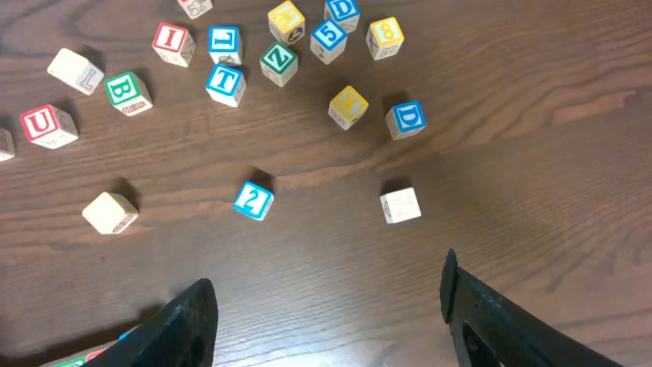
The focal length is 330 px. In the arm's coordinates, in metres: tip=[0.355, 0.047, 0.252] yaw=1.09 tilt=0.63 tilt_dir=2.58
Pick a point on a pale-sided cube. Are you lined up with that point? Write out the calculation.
Pale-sided cube: pixel (71, 67)
Going straight down, the gripper lands at: (308, 264)
Error right in the image ≈ -0.244 m
Error up in the image ≈ 0.192 m
Image right, in the arm's axes = (cos(yaw), sin(yaw)) = (cos(1.09), sin(1.09)) = (0.462, 0.887)
Image up, in the arm's axes = (-sin(yaw), cos(yaw)) = (-0.887, 0.462)
Move = error right × image right + error up × image up = -0.244 × (0.462, 0.887) + 0.192 × (-0.887, 0.462) = (-0.283, -0.128) m
Goal = tip + move = (0.355, 0.047) + (-0.283, -0.128) = (0.072, -0.081) m
Length of the move = √((-0.283)² + (-0.128)²) = 0.311 m
Lined up (within 0.02 m)? 0.311 ≥ 0.02, so no
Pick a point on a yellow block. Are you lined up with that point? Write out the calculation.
Yellow block: pixel (286, 15)
Going straight down, the gripper lands at: (308, 264)
Error right in the image ≈ -0.030 m
Error up in the image ≈ 0.262 m
Image right, in the arm's axes = (cos(yaw), sin(yaw)) = (cos(1.09), sin(1.09)) = (0.462, 0.887)
Image up, in the arm's axes = (-sin(yaw), cos(yaw)) = (-0.887, 0.462)
Move = error right × image right + error up × image up = -0.030 × (0.462, 0.887) + 0.262 × (-0.887, 0.462) = (-0.246, 0.094) m
Goal = tip + move = (0.355, 0.047) + (-0.246, 0.094) = (0.109, 0.141) m
Length of the move = √((-0.246)² + 0.094²) = 0.263 m
Lined up (within 0.02 m)? 0.263 ≥ 0.02, so no
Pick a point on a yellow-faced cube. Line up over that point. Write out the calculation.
Yellow-faced cube: pixel (347, 108)
Going straight down, the gripper lands at: (308, 264)
Error right in the image ≈ 0.037 m
Error up in the image ≈ 0.160 m
Image right, in the arm's axes = (cos(yaw), sin(yaw)) = (cos(1.09), sin(1.09)) = (0.462, 0.887)
Image up, in the arm's axes = (-sin(yaw), cos(yaw)) = (-0.887, 0.462)
Move = error right × image right + error up × image up = 0.037 × (0.462, 0.887) + 0.160 × (-0.887, 0.462) = (-0.125, 0.107) m
Goal = tip + move = (0.355, 0.047) + (-0.125, 0.107) = (0.230, 0.154) m
Length of the move = √((-0.125)² + 0.107²) = 0.165 m
Already lined up (within 0.02 m)? 0.165 ≥ 0.02, so no
